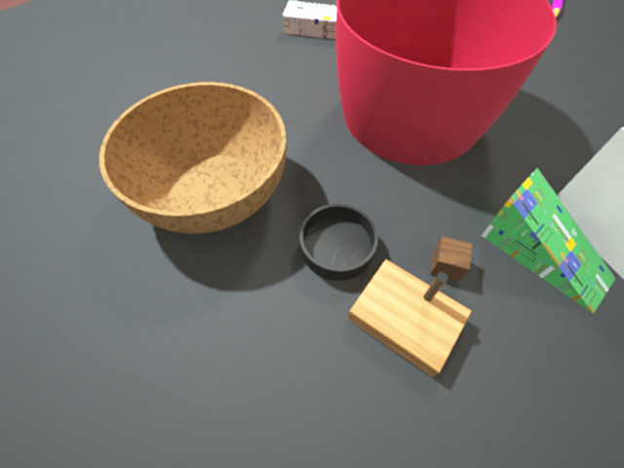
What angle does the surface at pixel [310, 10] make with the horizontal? 0 degrees.
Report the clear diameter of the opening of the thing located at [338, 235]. 0.056 m.
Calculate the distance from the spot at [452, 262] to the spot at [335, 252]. 0.088 m.
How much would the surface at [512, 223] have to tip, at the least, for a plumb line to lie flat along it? 0 degrees.
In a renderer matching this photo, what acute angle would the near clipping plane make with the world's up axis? 59 degrees.
